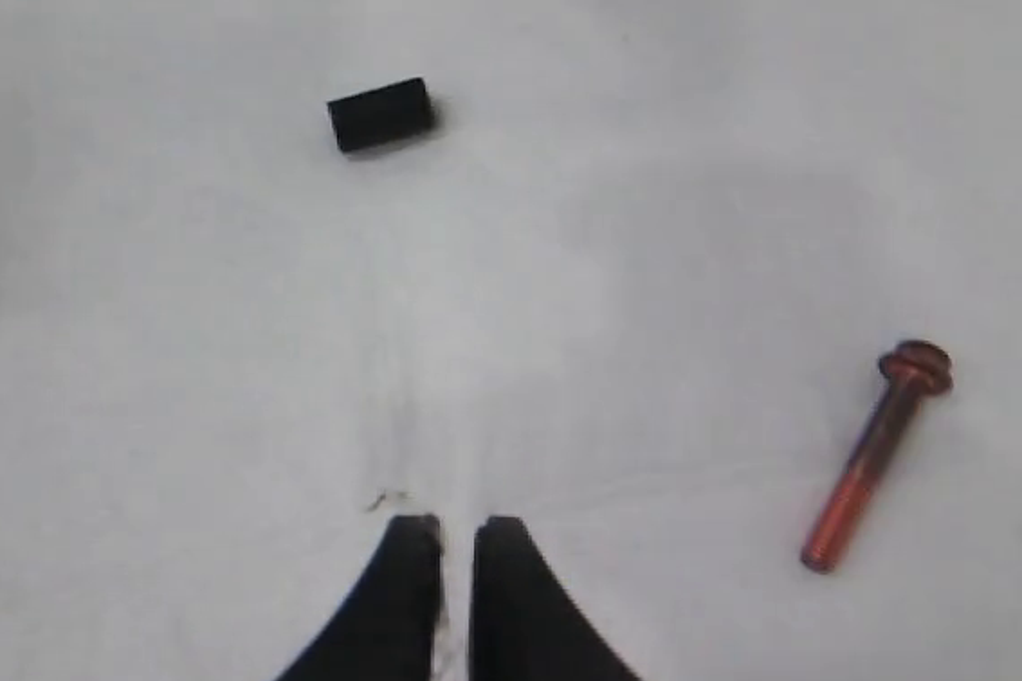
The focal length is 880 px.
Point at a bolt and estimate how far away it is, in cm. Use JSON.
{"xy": [876, 456], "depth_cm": 25.4}
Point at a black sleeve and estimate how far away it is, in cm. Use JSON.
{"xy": [381, 114], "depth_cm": 29.6}
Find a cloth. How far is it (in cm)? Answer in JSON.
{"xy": [141, 316], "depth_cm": 28.3}
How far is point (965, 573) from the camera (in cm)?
24.7
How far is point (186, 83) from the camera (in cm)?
31.7
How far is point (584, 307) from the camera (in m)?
0.281
